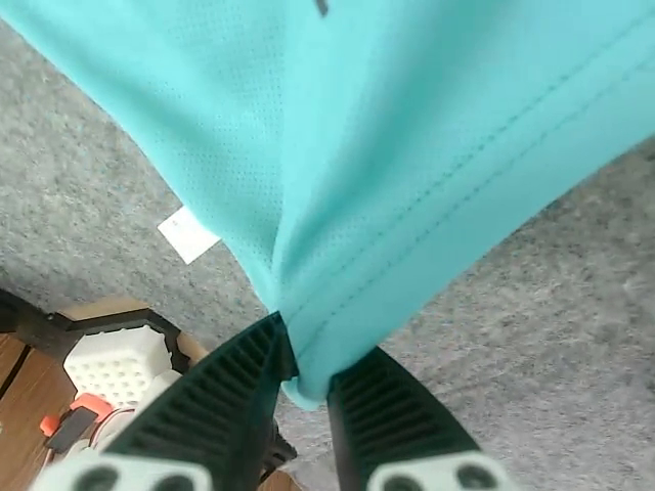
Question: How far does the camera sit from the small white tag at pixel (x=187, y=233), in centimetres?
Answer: Its depth is about 16.6 cm.

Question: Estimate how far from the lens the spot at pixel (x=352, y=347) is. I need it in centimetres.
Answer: Depth: 11.8 cm.

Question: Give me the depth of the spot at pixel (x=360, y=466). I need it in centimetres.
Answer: 8.2 cm.

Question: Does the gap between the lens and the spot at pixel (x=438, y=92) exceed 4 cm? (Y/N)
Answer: Y

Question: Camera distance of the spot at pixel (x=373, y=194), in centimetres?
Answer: 11.1 cm.

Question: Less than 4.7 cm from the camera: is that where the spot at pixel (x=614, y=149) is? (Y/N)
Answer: N

